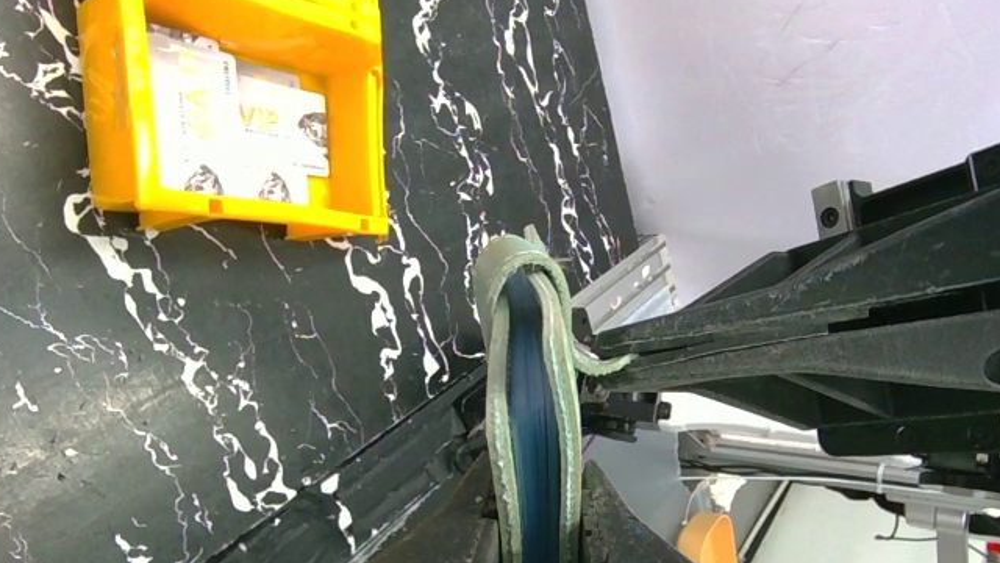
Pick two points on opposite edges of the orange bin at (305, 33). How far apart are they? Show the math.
Actual size ≈ 16.4 cm
Edge pixels: (86, 114), (380, 114)
Apparent size = 380 - 86 = 294 px
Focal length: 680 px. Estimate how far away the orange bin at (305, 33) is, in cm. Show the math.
Depth = focal length · actual size / apparent size = 680 · 16.4 / 294 = 37.9 cm
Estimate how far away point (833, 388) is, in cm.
16.0
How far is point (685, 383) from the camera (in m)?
0.15
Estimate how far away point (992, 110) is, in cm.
57.0
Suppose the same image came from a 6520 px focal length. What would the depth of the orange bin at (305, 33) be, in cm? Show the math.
Depth = focal length · actual size / apparent size = 6520 · 16.4 / 294 = 363.7 cm
